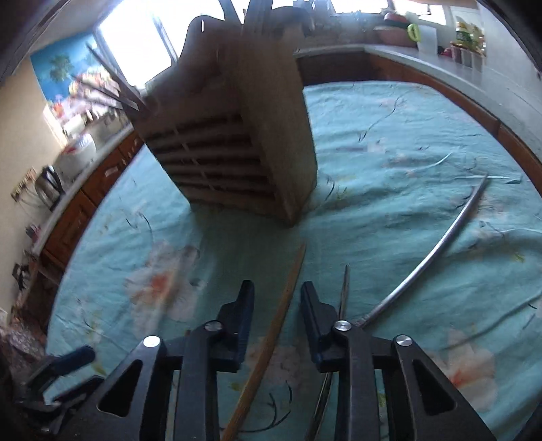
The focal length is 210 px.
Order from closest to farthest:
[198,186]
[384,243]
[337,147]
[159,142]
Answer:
[384,243] < [159,142] < [198,186] < [337,147]

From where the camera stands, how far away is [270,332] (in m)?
0.12

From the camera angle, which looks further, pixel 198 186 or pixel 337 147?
pixel 337 147

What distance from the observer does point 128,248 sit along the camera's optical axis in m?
0.22

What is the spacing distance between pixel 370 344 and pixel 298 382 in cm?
5.3

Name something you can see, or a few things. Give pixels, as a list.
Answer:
- kettle (50, 183)

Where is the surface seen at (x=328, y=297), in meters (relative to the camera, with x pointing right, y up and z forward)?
(0.033, -0.040, 0.122)

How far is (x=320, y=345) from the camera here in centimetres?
7.2

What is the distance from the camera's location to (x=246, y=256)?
159mm

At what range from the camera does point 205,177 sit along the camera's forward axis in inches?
6.62

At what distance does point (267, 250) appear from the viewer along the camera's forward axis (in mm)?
157

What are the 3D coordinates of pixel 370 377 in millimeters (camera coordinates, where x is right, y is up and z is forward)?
(30, -46, 49)

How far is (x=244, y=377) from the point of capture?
0.10 m

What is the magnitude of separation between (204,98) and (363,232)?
0.446 feet

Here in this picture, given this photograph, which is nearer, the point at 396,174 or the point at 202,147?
the point at 202,147

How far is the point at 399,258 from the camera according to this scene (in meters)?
0.12

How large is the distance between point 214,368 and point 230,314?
28 millimetres

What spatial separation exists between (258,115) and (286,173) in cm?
4.7
